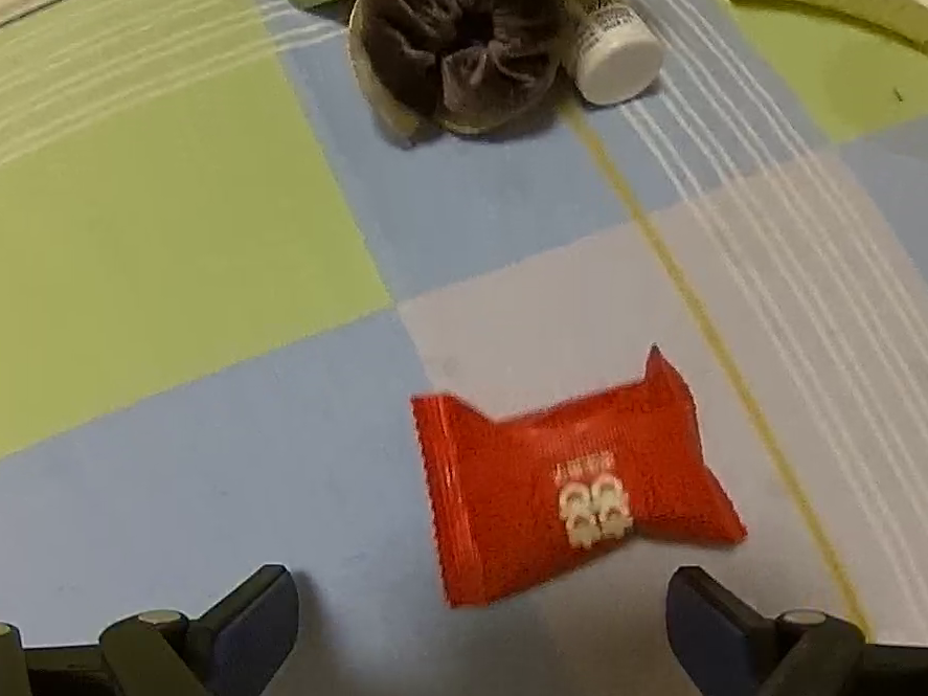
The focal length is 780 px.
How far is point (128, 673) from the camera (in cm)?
8.1
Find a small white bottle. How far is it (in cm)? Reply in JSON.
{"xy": [612, 54], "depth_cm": 19.9}
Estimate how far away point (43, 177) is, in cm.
20.3
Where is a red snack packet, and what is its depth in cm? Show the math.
Pixel: (532, 494)
Endpoints: (431, 504), (701, 448)
Span in pixels = √((701 − 431)² + (504 − 448)²) = 276 px
Physical span ≈ 6.2 cm
Distance from the camera = focal length × physical span / span in pixels = 780 × 6.2 / 276 = 17.5 cm
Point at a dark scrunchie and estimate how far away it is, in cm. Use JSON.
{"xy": [461, 45], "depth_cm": 19.6}
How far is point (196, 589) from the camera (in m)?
0.17
